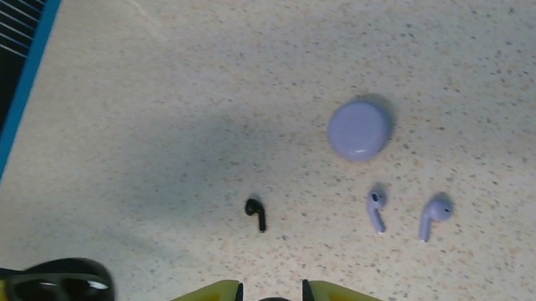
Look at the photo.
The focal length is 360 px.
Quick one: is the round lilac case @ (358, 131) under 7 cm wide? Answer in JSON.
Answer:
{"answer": true}
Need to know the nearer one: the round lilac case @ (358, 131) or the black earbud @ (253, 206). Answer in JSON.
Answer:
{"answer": "round lilac case"}
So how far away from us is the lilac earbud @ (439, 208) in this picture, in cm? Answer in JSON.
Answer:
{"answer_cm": 24.6}
